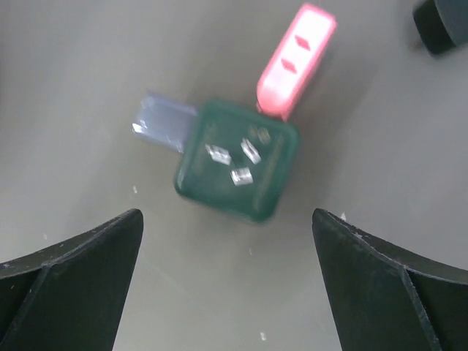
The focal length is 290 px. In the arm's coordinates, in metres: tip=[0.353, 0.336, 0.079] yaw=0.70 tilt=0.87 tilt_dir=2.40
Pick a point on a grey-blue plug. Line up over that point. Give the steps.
Grey-blue plug: pixel (161, 121)
Spot straight below the gripper: (226, 216)
Gap right in the picture ≈ -0.038 m
Gap up in the picture ≈ 0.051 m
Picture right, in the arm's axes = (cos(yaw), sin(yaw)) = (cos(0.70), sin(0.70)) = (0.765, 0.644)
Picture up, in the arm's axes = (-sin(yaw), cos(yaw)) = (-0.644, 0.765)
Move = gap right × picture right + gap up × picture up = -0.038 × (0.765, 0.644) + 0.051 × (-0.644, 0.765) = (-0.062, 0.015) m
New position = tip + move = (0.353, 0.336) + (-0.062, 0.015) = (0.291, 0.351) m
Distance to move = √((-0.062)² + 0.015²) = 0.064 m
Lined up already (within 0.02 m)? 0.064 ≥ 0.02, so no
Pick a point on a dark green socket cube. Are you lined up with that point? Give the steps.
Dark green socket cube: pixel (234, 172)
Spot straight below the gripper: (226, 216)
Gap right in the picture ≈ 0.004 m
Gap up in the picture ≈ 0.022 m
Picture right, in the arm's axes = (cos(yaw), sin(yaw)) = (cos(0.70), sin(0.70)) = (0.765, 0.644)
Picture up, in the arm's axes = (-sin(yaw), cos(yaw)) = (-0.644, 0.765)
Move = gap right × picture right + gap up × picture up = 0.004 × (0.765, 0.644) + 0.022 × (-0.644, 0.765) = (-0.011, 0.019) m
New position = tip + move = (0.353, 0.336) + (-0.011, 0.019) = (0.342, 0.355) m
Distance to move = √((-0.011)² + 0.019²) = 0.022 m
Lined up (within 0.02 m)? 0.022 ≥ 0.02, so no
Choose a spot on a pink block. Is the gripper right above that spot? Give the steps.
Pink block: pixel (296, 58)
Spot straight below the gripper: (226, 216)
Gap right in the picture ≈ 0.035 m
Gap up in the picture ≈ 0.077 m
Picture right, in the arm's axes = (cos(yaw), sin(yaw)) = (cos(0.70), sin(0.70)) = (0.765, 0.644)
Picture up, in the arm's axes = (-sin(yaw), cos(yaw)) = (-0.644, 0.765)
Move = gap right × picture right + gap up × picture up = 0.035 × (0.765, 0.644) + 0.077 × (-0.644, 0.765) = (-0.023, 0.081) m
New position = tip + move = (0.353, 0.336) + (-0.023, 0.081) = (0.330, 0.417) m
Distance to move = √((-0.023)² + 0.081²) = 0.084 m
Lined up (within 0.02 m)? 0.084 ≥ 0.02, so no
